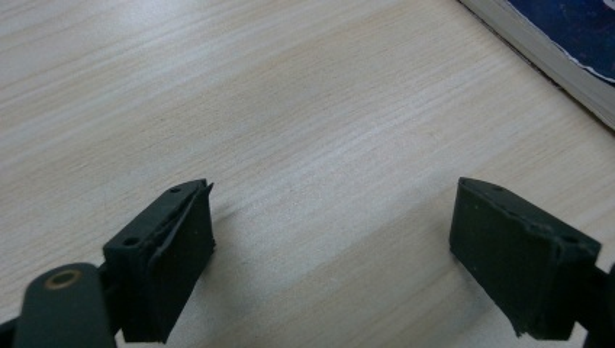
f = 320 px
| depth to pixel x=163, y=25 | 13.6 cm |
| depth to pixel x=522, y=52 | 13.0 cm |
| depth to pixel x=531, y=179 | 11.1 cm |
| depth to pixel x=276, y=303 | 9.7 cm |
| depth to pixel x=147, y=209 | 7.2 cm |
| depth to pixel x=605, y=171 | 11.2 cm |
